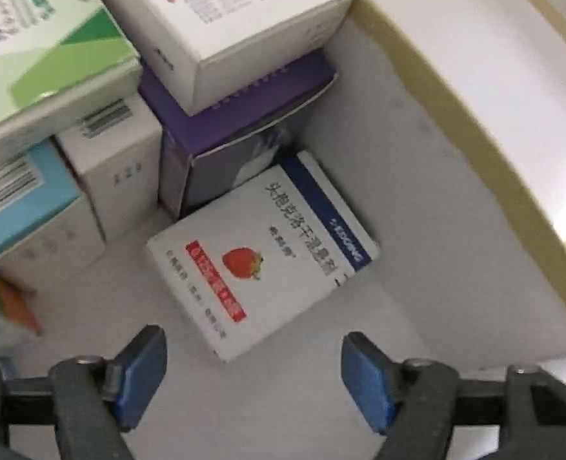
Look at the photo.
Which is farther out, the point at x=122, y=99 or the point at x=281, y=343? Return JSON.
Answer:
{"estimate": "point at x=281, y=343"}
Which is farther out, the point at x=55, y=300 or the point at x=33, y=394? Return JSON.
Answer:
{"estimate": "point at x=55, y=300"}
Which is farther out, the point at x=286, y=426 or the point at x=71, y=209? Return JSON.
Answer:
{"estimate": "point at x=286, y=426"}
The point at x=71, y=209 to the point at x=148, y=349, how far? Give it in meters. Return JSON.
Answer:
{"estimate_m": 0.103}
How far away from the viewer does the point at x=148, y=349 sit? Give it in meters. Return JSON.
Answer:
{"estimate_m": 0.125}
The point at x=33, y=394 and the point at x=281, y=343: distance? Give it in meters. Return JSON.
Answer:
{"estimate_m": 0.213}
